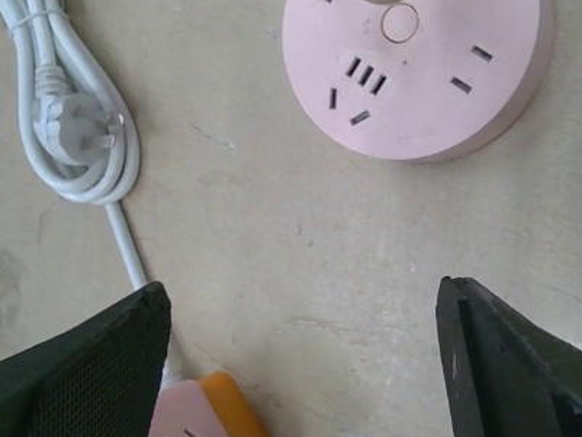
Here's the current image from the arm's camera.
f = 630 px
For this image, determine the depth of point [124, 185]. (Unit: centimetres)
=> 33
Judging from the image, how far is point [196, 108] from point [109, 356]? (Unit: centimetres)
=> 22
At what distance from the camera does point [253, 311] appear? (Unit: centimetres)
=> 30
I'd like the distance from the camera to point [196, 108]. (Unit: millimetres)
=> 310
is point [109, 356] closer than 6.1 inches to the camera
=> yes
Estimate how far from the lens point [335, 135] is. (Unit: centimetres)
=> 24
